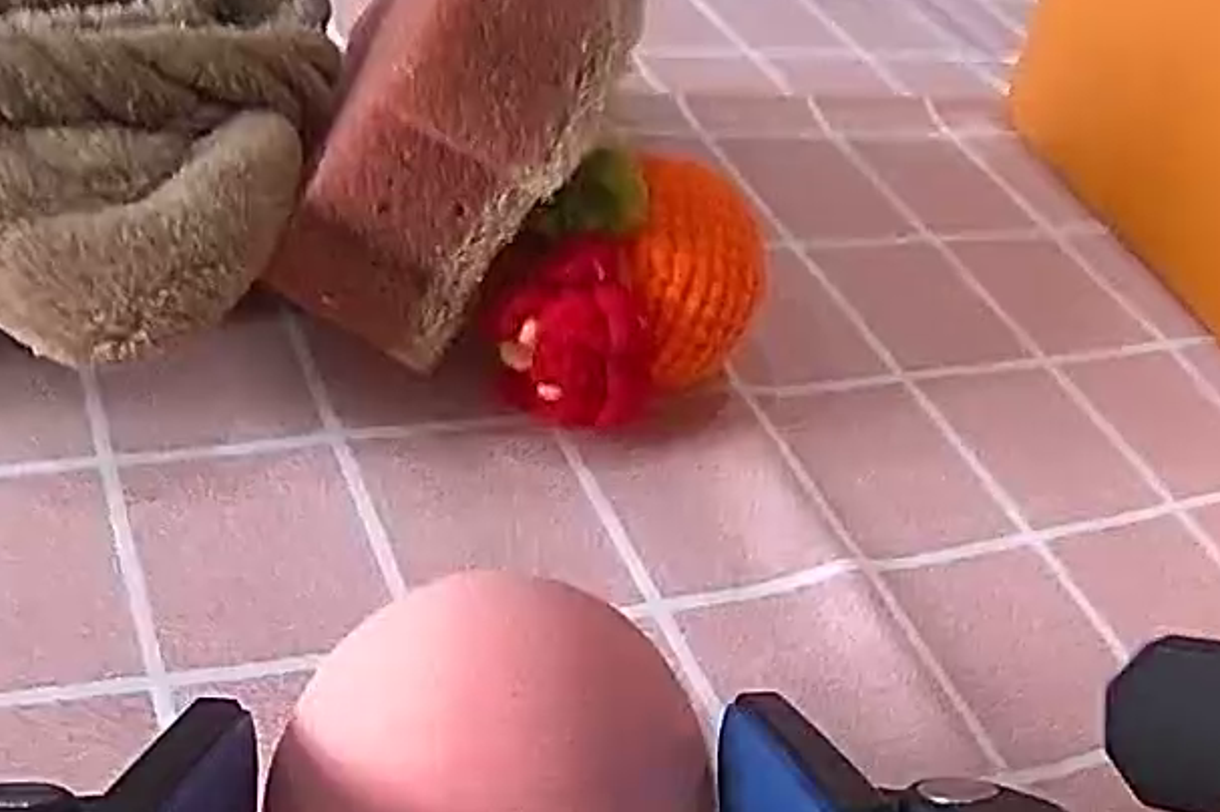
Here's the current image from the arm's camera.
I'd like to know the width of the small crocheted orange-and-red toy at x=640, y=306. Report lengths in cm. Round it. 4 cm
Checking: how far is the reddish-brown sponge at x=483, y=69 from the brown knotted towel at x=59, y=87? Report lengths in cm. Round it. 7 cm
Depth estimate for the reddish-brown sponge at x=483, y=69, please. Report lengths in cm. Round it. 22 cm
